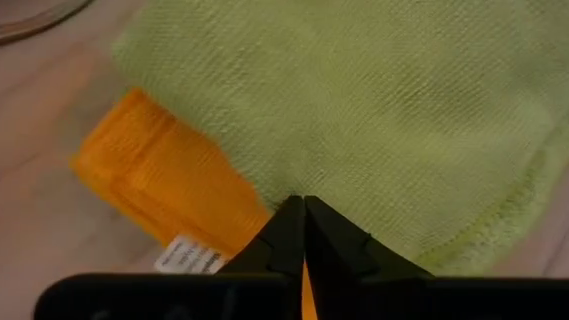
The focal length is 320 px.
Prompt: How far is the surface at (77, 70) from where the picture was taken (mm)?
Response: about 137 millimeters

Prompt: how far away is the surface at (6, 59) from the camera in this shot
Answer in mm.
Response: about 129 millimeters

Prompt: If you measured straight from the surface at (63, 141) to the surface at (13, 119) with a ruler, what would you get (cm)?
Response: about 2.0 centimeters

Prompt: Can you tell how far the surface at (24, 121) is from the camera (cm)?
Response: about 13.1 centimeters

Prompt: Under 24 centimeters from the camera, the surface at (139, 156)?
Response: yes

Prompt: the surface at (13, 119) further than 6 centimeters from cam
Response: yes

